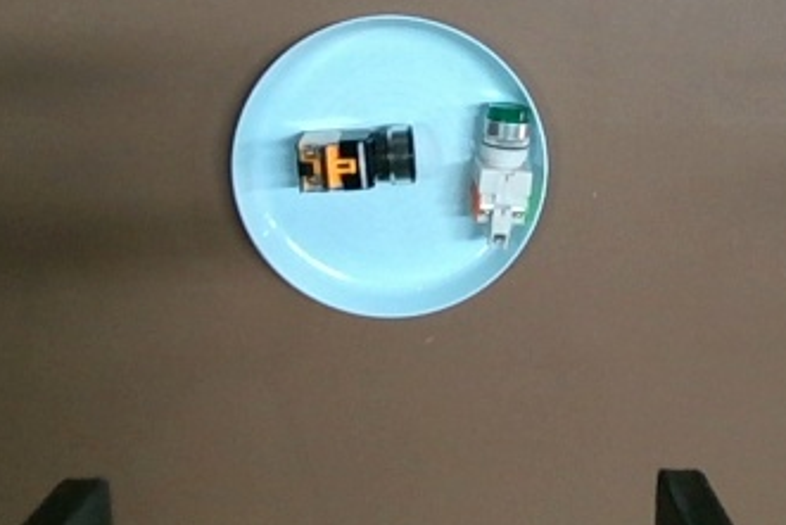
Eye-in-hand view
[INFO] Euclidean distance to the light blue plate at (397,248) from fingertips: 16.0 in.
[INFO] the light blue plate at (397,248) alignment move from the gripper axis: Left 0.9 in; down 1.5 in.
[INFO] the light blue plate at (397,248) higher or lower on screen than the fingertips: Higher.
